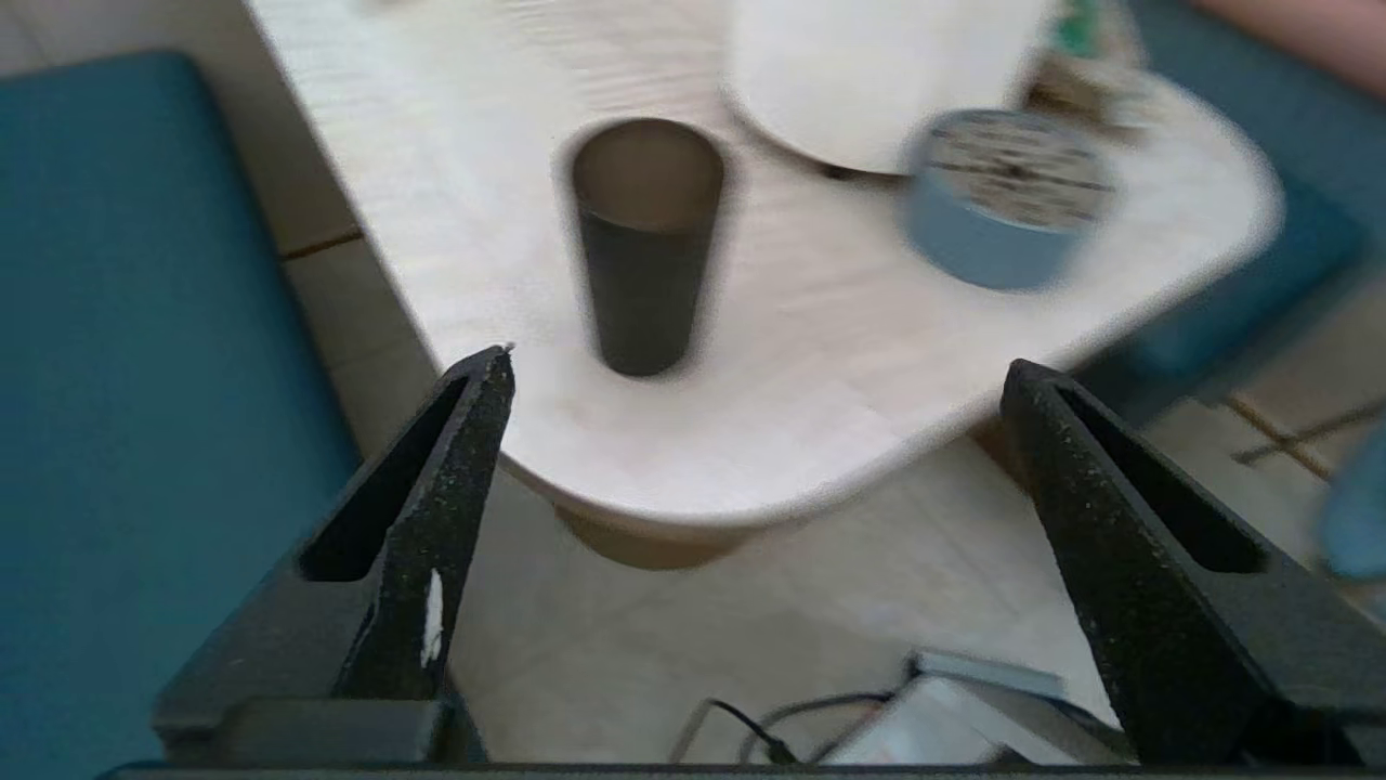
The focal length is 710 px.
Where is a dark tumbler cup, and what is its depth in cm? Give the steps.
Pixel: (646, 164)
Opposite edges: (648, 119), (648, 375)
Apparent span = 375 - 119 = 256 px
Actual span ≈ 13.0 cm
Distance from the camera = focal length × actual span / apparent span = 710 × 13.0 / 256 = 36.1 cm
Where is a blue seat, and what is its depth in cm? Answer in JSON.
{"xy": [180, 451], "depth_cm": 67.2}
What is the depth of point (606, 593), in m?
1.005
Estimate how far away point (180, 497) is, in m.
0.644
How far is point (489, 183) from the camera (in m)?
0.496
